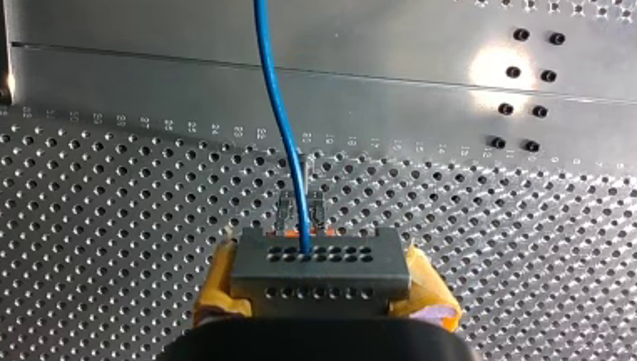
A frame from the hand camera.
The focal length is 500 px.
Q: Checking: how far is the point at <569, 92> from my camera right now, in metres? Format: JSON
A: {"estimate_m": 0.43}
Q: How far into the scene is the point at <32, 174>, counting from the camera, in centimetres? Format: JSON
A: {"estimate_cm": 44}
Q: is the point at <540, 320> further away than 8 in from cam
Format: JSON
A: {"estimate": true}
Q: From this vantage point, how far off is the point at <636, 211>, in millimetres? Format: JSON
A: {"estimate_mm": 465}
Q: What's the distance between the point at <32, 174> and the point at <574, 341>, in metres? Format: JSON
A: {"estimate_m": 0.54}
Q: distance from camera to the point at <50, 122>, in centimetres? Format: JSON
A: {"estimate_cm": 43}
